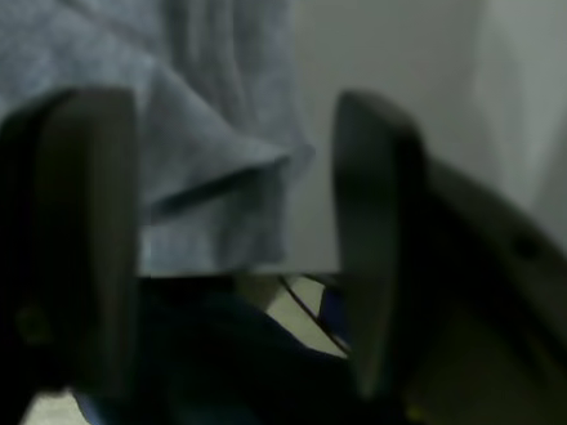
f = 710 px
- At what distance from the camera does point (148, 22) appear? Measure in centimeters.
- Looks like 20.2 cm.
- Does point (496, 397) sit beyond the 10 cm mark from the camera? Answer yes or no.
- No
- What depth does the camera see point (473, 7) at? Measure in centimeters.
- Roughly 28.1 cm.
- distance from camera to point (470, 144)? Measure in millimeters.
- The camera is 308 mm from point (470, 144).
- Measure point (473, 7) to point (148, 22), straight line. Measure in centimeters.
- Close to 14.1 cm.
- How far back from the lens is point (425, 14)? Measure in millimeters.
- Depth: 266 mm.
